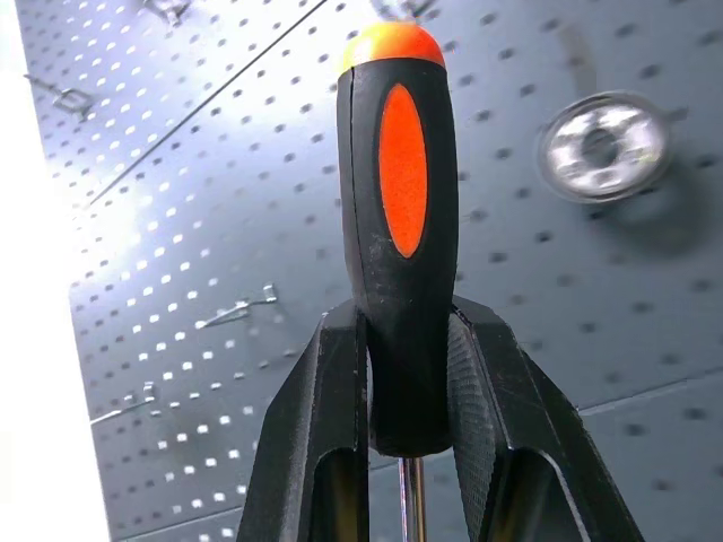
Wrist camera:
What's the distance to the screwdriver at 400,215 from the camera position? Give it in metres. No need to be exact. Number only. 0.08
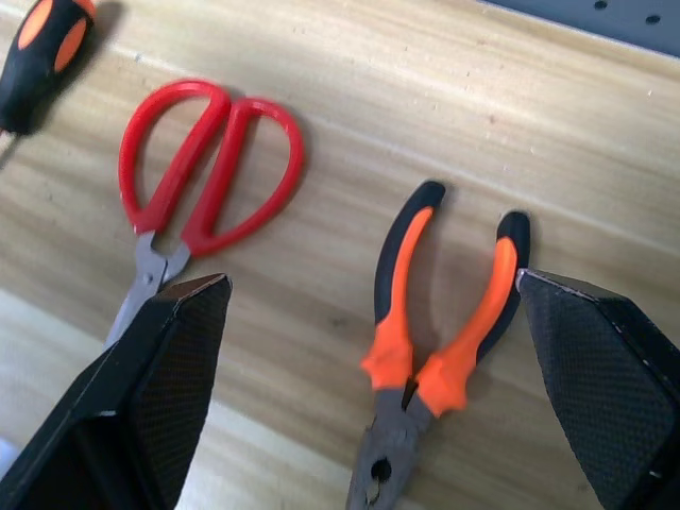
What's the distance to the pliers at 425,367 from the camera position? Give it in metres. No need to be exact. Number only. 0.16
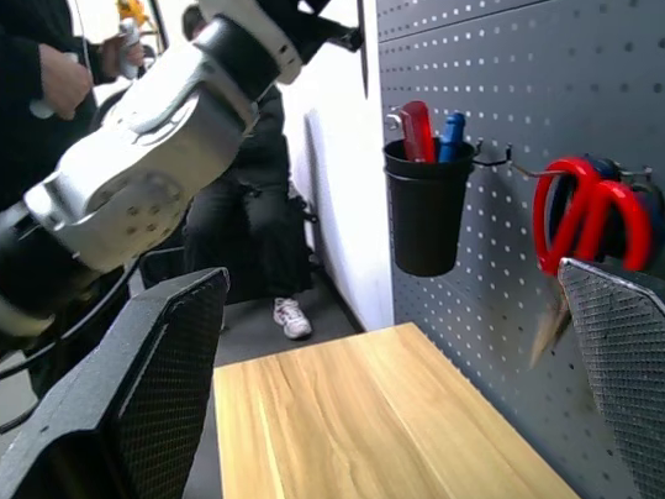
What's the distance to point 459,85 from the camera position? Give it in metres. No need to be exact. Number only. 0.49
